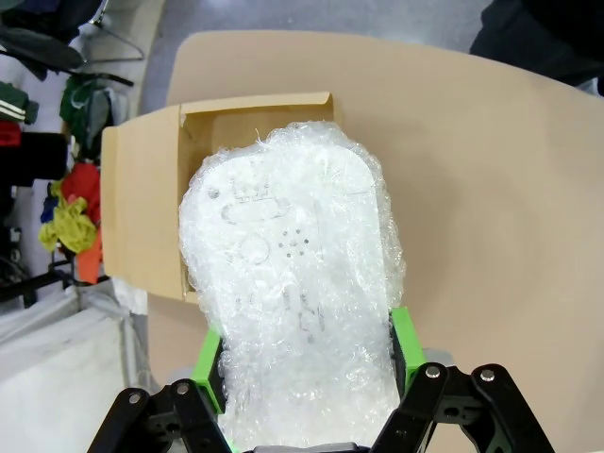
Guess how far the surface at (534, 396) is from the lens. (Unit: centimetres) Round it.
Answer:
41 cm
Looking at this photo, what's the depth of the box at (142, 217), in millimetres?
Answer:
426 mm
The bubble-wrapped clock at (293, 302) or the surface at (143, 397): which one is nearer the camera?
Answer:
the surface at (143, 397)
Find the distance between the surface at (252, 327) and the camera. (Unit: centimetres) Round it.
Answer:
12 cm
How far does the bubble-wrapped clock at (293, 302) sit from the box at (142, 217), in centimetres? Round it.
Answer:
37 cm
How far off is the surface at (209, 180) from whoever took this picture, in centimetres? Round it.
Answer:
12 cm
